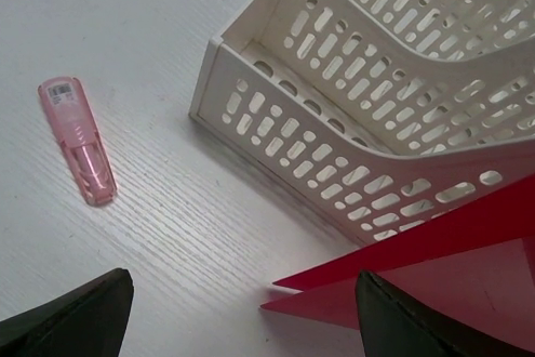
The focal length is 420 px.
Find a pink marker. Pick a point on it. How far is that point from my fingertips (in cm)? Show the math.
Where the fingertips would meet: at (242, 279), depth: about 14.9 cm
Pink marker: at (62, 95), depth: about 26.7 cm
Forward = object depth - fingertip depth = 26.7 - 14.9 = 11.8 cm
Right of the fingertips: about -12.0 cm
Down from the fingertips: about -10.3 cm
Straight-line distance = sqrt(forward^2 + right^2 + down^2) = sqrt(11.8^2 + (-12.0)^2 + (-10.3)^2) = 19.7 cm
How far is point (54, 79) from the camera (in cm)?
26.9
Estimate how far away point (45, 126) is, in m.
0.273
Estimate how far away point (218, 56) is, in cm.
22.8
